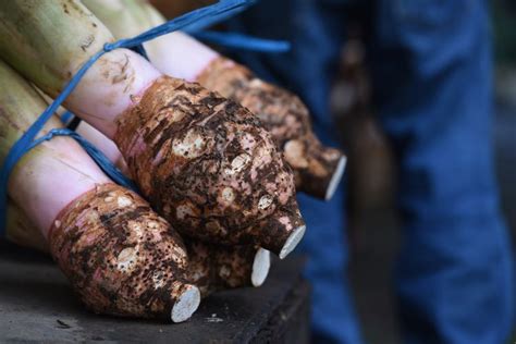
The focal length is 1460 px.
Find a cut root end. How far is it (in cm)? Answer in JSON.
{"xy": [335, 179], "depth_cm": 102.9}
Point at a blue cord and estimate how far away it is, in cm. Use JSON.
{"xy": [91, 154], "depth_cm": 96.0}
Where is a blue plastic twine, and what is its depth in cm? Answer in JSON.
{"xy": [242, 41], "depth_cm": 115.4}
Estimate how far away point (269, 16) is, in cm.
144.2
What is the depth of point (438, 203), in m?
1.521
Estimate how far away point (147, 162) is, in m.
0.916
